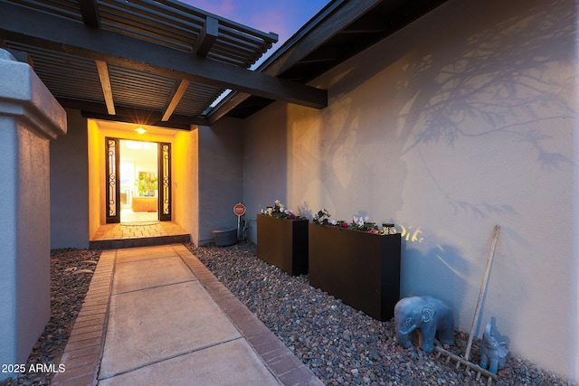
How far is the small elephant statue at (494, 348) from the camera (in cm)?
188.3
